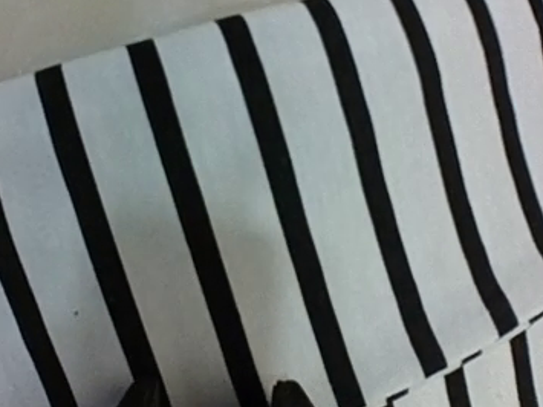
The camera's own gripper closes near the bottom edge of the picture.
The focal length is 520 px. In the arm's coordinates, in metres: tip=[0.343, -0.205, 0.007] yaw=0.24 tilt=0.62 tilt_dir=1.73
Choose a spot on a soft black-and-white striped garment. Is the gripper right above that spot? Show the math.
Soft black-and-white striped garment: at (409, 196)
Spot straight below the gripper: (214, 401)
Offset right in the image ≈ 0.041 m
Offset up in the image ≈ 0.041 m
Image right, in the arm's axes = (cos(yaw), sin(yaw)) = (cos(0.24), sin(0.24)) = (0.971, 0.238)
Image up, in the arm's axes = (-sin(yaw), cos(yaw)) = (-0.238, 0.971)
Move = offset right · image right + offset up · image up = 0.041 · (0.971, 0.238) + 0.041 · (-0.238, 0.971) = (0.030, 0.050) m
Goal = tip + move = (0.343, -0.205) + (0.030, 0.050) = (0.373, -0.155) m
Distance to move = √(0.030² + 0.050²) = 0.058 m
Lined up (within 0.02 m)? 0.058 ≥ 0.02, so no
